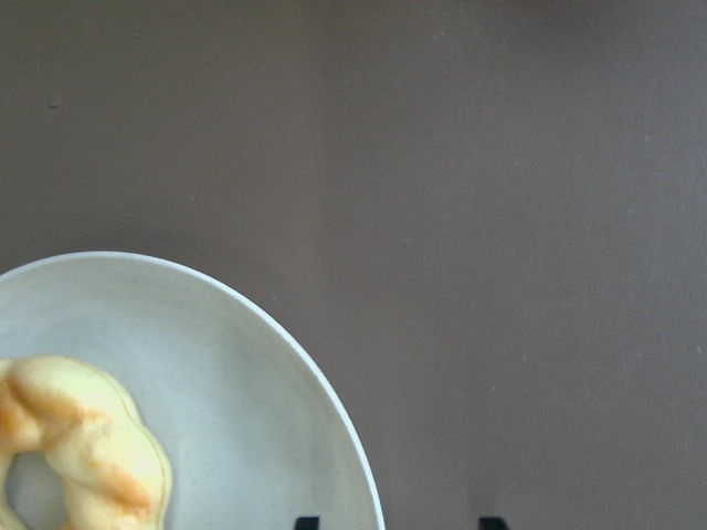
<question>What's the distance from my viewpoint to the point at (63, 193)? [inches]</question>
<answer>8.5</answer>
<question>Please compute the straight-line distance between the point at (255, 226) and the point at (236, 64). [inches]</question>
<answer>2.6</answer>
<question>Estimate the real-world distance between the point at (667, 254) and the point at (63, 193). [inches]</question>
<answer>9.2</answer>
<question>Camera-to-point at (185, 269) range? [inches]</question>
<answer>6.8</answer>
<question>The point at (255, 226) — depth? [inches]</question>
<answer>7.8</answer>
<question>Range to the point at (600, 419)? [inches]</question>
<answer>6.7</answer>
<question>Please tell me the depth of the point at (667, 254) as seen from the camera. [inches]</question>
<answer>6.6</answer>
